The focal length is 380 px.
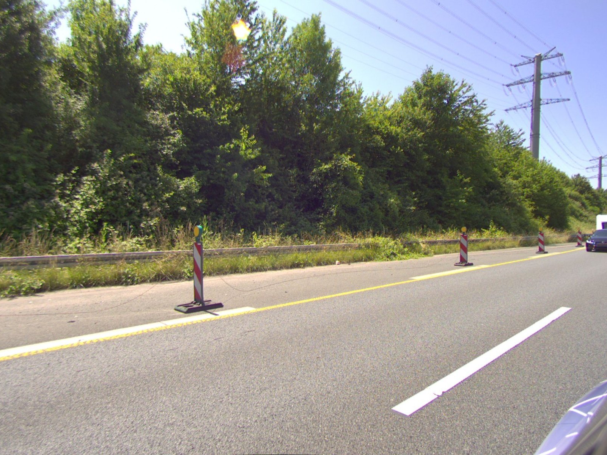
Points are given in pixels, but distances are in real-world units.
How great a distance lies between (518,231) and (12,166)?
3733 cm

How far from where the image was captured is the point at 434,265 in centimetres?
1464

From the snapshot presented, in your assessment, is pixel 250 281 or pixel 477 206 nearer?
pixel 250 281

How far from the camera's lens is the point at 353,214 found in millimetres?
21967

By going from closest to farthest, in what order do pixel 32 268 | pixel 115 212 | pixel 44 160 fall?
pixel 32 268 → pixel 115 212 → pixel 44 160

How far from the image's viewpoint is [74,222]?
36.6 feet

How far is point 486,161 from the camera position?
4303 centimetres

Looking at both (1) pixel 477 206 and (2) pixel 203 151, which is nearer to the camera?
(2) pixel 203 151

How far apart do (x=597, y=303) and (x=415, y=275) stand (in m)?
4.69

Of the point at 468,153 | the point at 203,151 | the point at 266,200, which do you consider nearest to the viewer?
the point at 203,151

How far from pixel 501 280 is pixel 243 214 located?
10.8 m

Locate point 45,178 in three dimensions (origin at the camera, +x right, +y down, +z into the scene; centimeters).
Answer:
(-889, -164, 1241)

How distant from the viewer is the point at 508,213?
125ft

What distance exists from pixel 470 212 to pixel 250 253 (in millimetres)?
27755

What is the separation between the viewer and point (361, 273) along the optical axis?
1217 cm

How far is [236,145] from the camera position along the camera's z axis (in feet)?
60.8

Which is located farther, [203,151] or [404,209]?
[404,209]

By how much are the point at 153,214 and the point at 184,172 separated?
272 inches

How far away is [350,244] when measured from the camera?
1671cm

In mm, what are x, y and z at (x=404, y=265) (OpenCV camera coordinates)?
(3845, 1406, 14770)

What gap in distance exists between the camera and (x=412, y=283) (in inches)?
397

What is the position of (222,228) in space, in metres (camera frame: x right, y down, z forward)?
(-3.61, 0.05, 16.41)

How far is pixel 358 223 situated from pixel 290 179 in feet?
15.0
